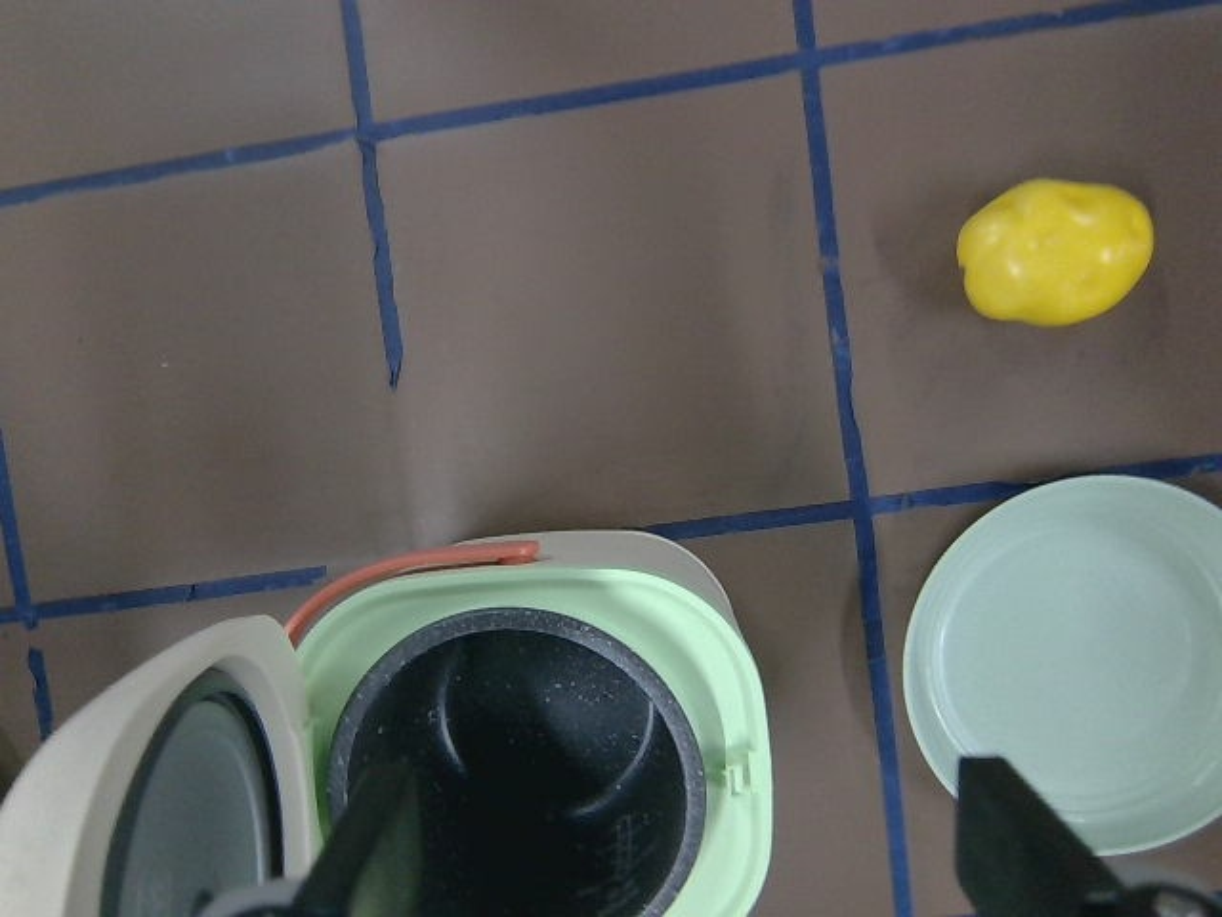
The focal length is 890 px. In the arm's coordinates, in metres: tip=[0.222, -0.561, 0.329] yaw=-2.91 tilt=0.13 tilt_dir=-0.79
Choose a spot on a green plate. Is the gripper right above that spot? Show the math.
Green plate: at (1062, 654)
Spot straight below the gripper: (681, 620)
Error right in the image ≈ 0.202 m
Error up in the image ≈ -0.052 m
Image right, in the arm's axes = (cos(yaw), sin(yaw)) = (cos(-2.91), sin(-2.91)) = (-0.973, -0.230)
Image up, in the arm's axes = (-sin(yaw), cos(yaw)) = (0.230, -0.973)
Move = error right × image right + error up × image up = 0.202 × (-0.973, -0.230) + (-0.052) × (0.230, -0.973) = (-0.209, 0.004) m
New position = tip + move = (0.222, -0.561) + (-0.209, 0.004) = (0.013, -0.557) m
Distance to move = √((-0.209)² + 0.004²) = 0.209 m
Lined up (within 0.02 m)? 0.209 ≥ 0.02, so no
